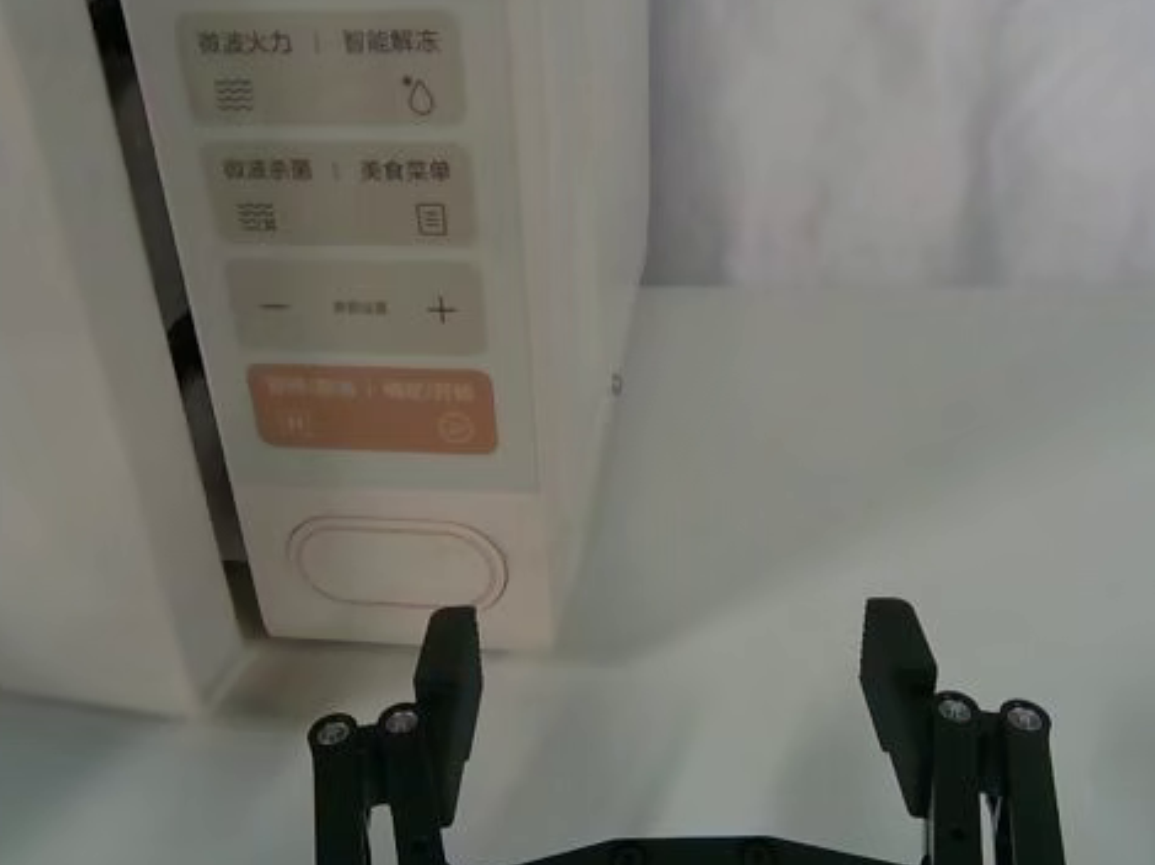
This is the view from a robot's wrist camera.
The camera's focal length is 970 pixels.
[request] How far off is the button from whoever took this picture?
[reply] 243 mm
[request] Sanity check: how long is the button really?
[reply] 56 mm
